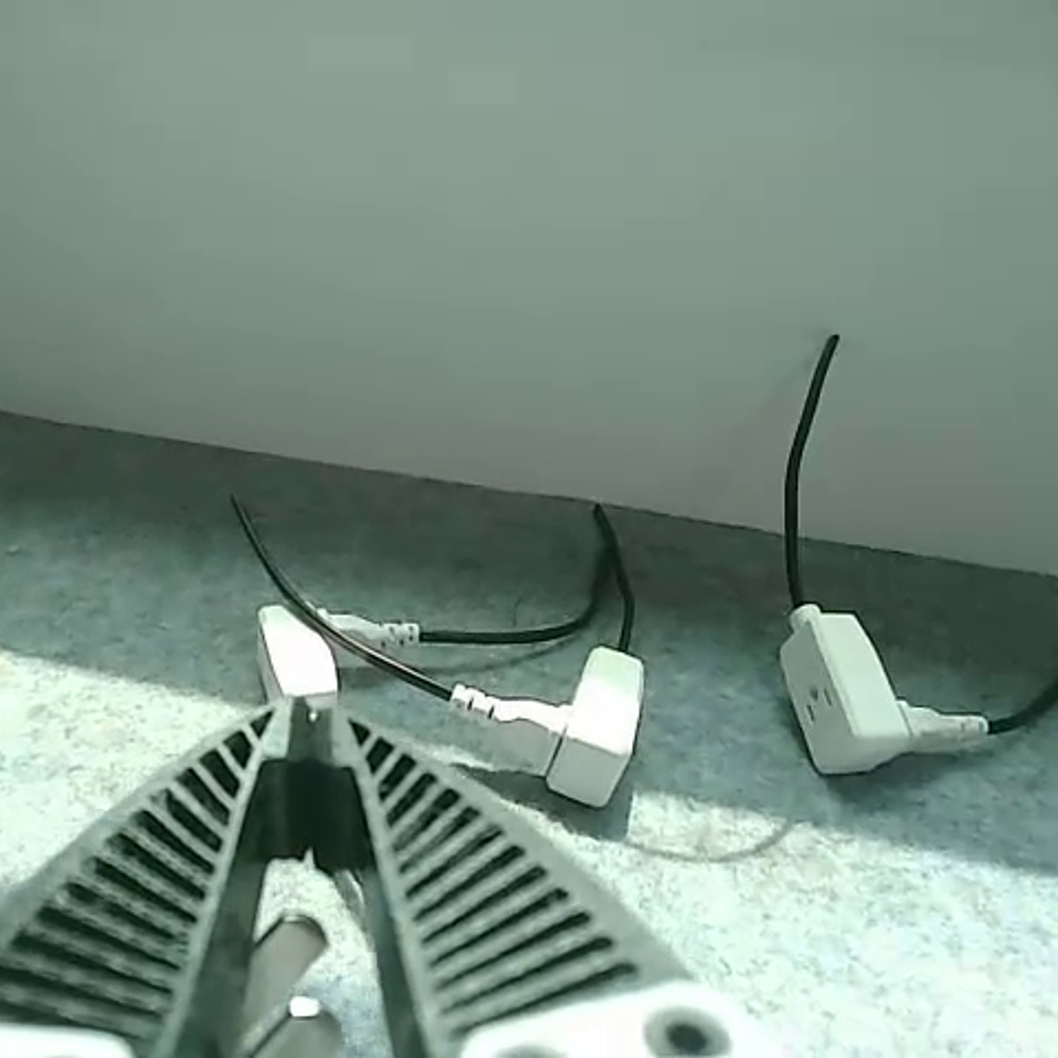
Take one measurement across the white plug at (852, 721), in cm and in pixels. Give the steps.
Real size ≈ 3.8 cm
Edge pixels: (816, 768), (887, 678)
Size in pixels = √((887 − 816)² + (768 − 678)²) = 115 px
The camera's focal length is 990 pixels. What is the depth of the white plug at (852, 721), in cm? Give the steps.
Distance = focal length × real size ÷ size in pixels = 990 × 3.8 ÷ 115 = 32.7 cm
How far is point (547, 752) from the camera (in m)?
0.317
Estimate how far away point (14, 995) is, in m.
0.078
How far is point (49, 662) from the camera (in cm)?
36.9
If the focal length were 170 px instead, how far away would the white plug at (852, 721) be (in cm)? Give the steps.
Distance = focal length × real size ÷ size in pixels = 170 × 3.8 ÷ 115 = 5.6 cm
